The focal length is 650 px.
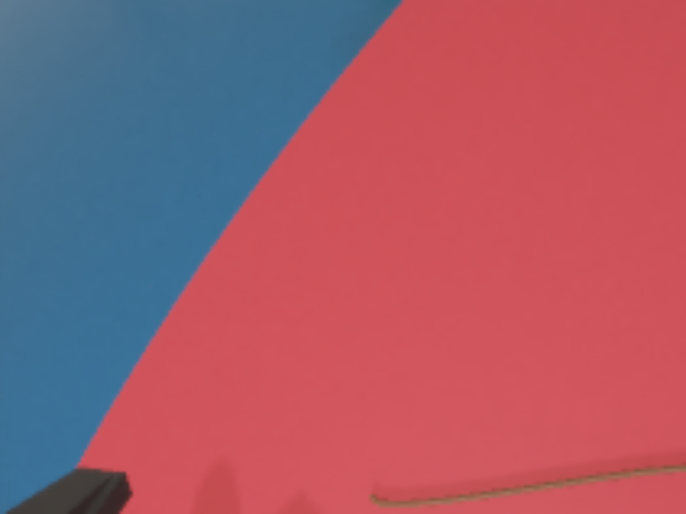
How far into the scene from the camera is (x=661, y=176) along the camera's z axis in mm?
402

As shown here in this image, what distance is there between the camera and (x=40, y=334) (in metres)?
1.776

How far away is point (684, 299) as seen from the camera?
351mm

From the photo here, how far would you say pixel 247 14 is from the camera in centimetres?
225.2

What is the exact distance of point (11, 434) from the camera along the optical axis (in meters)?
1.623

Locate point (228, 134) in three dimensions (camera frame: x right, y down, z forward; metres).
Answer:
(-0.343, -0.364, 1.891)

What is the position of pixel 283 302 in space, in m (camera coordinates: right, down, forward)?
(-0.043, 0.032, 0.466)

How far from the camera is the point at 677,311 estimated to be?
34.9cm

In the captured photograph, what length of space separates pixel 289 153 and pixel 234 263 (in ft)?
0.358

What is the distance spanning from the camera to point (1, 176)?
94.39 inches

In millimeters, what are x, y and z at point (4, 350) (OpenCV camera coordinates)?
(-1049, 259, 1815)

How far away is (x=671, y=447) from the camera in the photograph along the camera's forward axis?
0.310 meters

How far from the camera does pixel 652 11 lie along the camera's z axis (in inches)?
19.29
